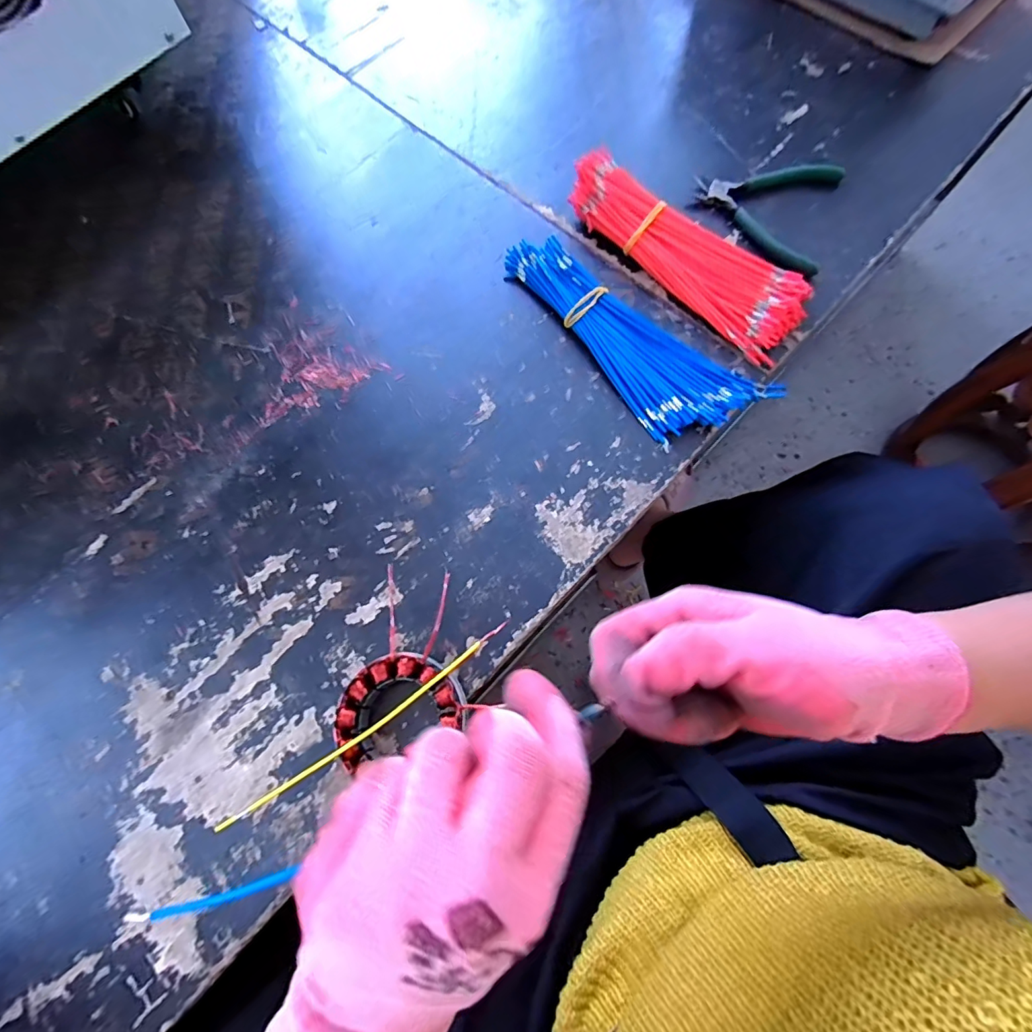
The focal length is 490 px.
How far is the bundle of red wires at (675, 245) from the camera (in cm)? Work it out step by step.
Edge pixels: (574, 165), (804, 318)
True size across the line of sight ≈ 25.7 cm
Size in pixels = sqrt((804 - 574)^2 + (318 - 165)^2) = 276 px
Distance from the camera = focal length * true size / size in pixels = 490 * 25.7 / 276 = 45.6 cm
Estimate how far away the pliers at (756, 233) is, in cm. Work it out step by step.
Edge pixels: (698, 179), (843, 179)
True size across the line of sight ≈ 14.5 cm
Size in pixels = 843 - 698 = 145 px
Distance from the camera = focal length * true size / size in pixels = 490 * 14.5 / 145 = 49.0 cm
